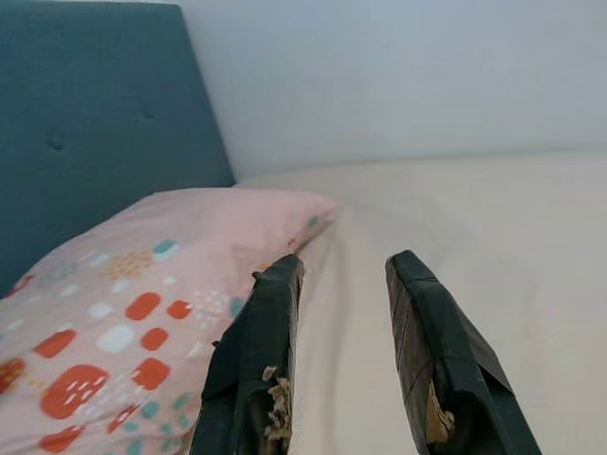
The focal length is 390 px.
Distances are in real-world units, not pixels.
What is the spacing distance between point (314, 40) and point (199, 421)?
0.88 metres

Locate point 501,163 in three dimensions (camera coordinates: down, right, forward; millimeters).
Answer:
(-117, 396, 781)

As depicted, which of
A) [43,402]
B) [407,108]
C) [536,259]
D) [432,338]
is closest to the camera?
[432,338]

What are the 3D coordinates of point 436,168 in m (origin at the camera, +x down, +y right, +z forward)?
(-0.111, 0.274, 0.807)

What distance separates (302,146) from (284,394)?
90.7cm

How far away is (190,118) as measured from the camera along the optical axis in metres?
0.89

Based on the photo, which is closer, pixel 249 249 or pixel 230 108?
pixel 249 249

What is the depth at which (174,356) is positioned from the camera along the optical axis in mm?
360

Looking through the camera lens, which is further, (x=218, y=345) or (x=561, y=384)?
(x=561, y=384)

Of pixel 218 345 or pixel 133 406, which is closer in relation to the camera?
pixel 218 345

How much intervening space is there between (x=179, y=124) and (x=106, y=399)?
2.185 ft

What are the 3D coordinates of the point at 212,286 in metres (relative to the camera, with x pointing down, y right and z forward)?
(0.073, -0.103, 0.428)

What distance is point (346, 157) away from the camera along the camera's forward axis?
921 millimetres

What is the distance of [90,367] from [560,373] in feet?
1.36

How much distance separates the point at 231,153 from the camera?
3.351ft

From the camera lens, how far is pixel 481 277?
1.576 feet

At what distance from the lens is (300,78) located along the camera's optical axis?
874mm

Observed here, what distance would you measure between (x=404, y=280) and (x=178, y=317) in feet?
1.14

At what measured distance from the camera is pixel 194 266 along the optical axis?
43.8cm

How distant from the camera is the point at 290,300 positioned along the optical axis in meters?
0.08

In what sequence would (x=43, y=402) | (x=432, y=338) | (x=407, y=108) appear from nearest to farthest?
(x=432, y=338)
(x=43, y=402)
(x=407, y=108)

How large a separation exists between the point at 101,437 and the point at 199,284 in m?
0.17

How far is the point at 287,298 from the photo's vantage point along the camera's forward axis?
7.7 cm
